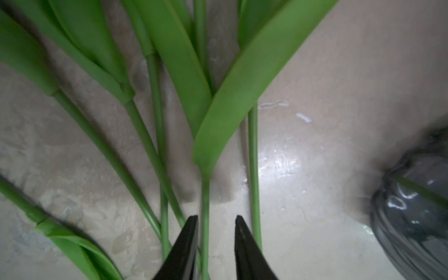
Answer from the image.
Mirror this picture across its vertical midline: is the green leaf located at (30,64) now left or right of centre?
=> Right.
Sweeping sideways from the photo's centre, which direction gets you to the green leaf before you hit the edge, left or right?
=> Left.
